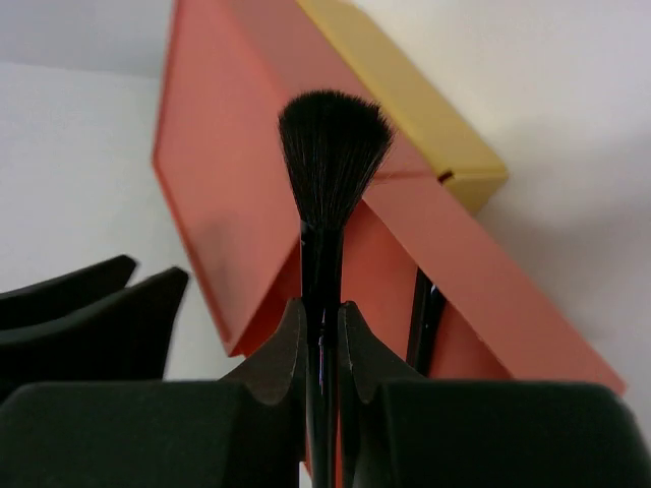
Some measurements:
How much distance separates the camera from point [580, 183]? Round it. Estimated at 9 inches.
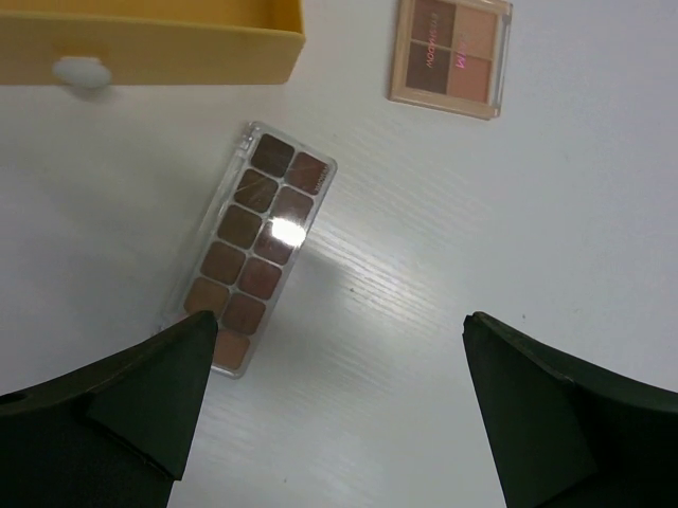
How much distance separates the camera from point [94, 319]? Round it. Estimated at 8 inches.
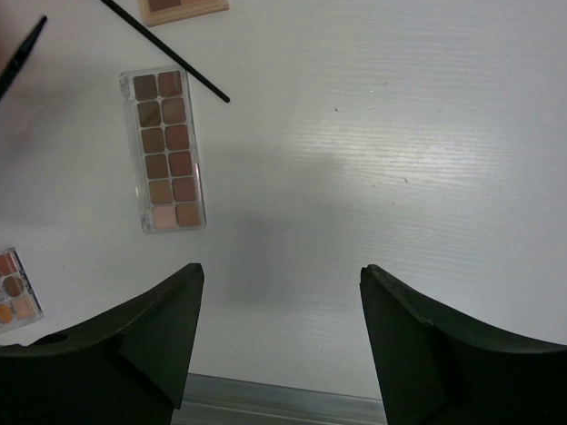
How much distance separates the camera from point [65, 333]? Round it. Estimated at 3 inches.
